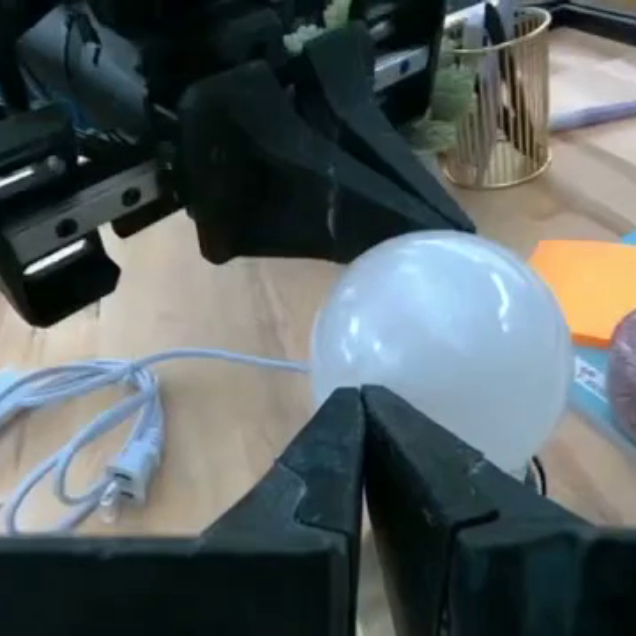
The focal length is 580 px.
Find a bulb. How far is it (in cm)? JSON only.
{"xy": [440, 327], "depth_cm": 12.2}
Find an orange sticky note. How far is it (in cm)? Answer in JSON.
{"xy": [605, 276], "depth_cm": 30.1}
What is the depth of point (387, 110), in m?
0.236
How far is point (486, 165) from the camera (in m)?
0.412
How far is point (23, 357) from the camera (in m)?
0.421
